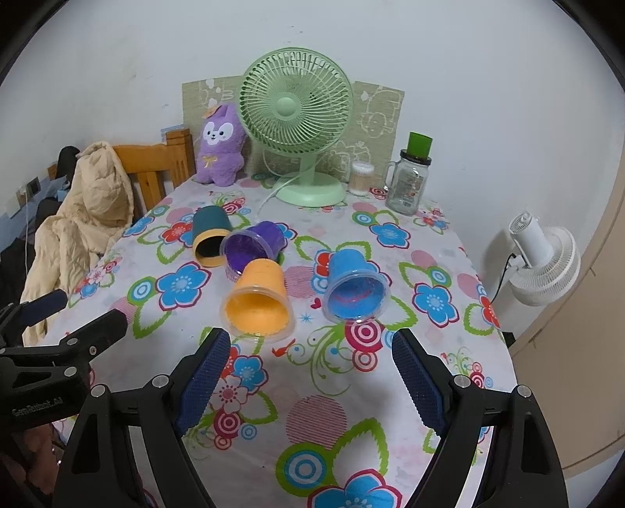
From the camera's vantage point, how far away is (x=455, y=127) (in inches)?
18.87

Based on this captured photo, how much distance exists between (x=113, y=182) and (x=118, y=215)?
0.390 feet

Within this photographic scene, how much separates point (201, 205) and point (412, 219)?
480mm

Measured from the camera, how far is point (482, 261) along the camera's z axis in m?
0.733

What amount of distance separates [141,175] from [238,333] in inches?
28.35

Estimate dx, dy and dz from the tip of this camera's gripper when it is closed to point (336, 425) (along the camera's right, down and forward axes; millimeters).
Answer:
(25, 118, 68)

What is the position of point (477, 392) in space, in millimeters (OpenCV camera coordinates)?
(59, 44, 61)

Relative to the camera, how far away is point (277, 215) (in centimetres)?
47.0

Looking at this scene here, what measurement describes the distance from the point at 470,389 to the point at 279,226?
1.362ft

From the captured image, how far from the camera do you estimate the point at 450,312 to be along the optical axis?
1.029 feet

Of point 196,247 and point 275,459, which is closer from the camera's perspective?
point 275,459

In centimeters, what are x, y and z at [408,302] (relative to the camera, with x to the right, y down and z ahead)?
(14.1, 5.0, 32.4)

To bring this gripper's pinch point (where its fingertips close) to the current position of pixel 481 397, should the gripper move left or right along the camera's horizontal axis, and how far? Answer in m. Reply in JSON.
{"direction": "right", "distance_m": 0.058}

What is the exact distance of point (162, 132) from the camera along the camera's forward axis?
56.4 cm

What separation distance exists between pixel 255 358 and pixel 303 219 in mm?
297

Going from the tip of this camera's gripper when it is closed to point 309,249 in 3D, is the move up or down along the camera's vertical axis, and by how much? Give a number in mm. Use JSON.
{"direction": "up", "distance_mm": 66}

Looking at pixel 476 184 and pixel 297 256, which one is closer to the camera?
pixel 297 256

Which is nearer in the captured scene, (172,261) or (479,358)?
(479,358)

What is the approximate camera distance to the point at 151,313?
27.1 centimetres

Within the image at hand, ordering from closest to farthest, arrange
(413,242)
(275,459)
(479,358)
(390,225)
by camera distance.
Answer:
(275,459) < (479,358) < (413,242) < (390,225)

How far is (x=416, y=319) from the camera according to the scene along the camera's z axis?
0.301 metres

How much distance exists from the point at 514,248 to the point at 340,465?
3.074ft

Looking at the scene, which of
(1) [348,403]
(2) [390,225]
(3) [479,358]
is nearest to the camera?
(1) [348,403]

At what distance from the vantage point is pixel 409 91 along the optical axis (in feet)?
1.455

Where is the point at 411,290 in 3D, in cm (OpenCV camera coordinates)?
(15.4, 3.4, 34.3)

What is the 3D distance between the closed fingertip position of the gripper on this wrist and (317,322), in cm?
16.5

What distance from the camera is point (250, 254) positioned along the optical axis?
0.363 m
